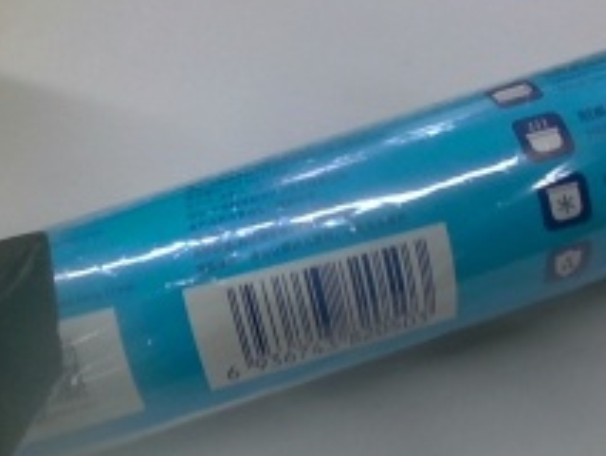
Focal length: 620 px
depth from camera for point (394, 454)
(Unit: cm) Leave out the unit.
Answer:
16.2
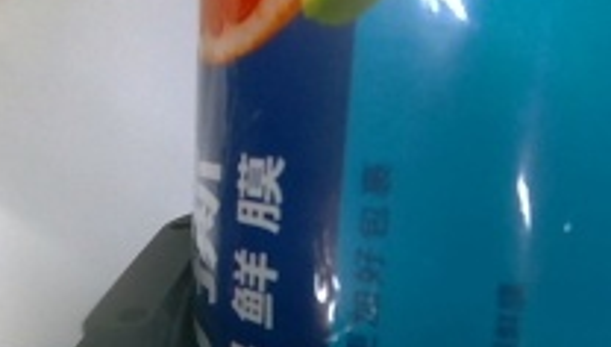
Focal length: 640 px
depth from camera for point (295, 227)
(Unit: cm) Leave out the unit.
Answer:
6.0
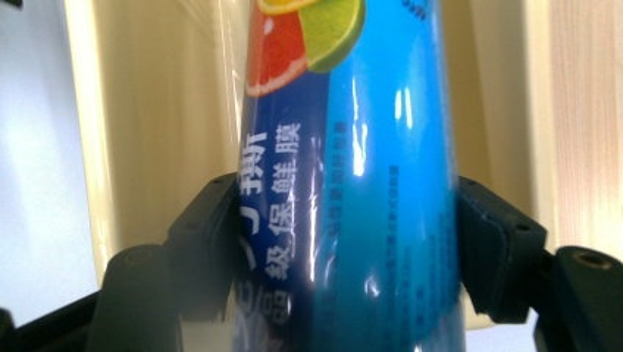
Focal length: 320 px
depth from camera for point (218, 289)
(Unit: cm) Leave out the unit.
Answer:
7.3
